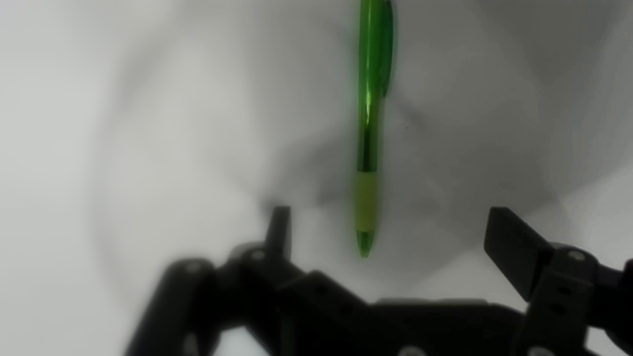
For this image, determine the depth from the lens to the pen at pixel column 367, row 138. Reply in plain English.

About 16.1 cm from the camera.

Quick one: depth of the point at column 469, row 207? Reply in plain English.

About 18.6 cm from the camera.

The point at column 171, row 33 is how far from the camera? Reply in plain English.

Close to 15.1 cm.

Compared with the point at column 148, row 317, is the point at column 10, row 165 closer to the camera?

No.

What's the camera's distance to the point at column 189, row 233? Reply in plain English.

Its depth is about 18.2 cm.

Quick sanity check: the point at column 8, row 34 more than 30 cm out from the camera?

No.

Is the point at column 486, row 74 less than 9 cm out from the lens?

No.

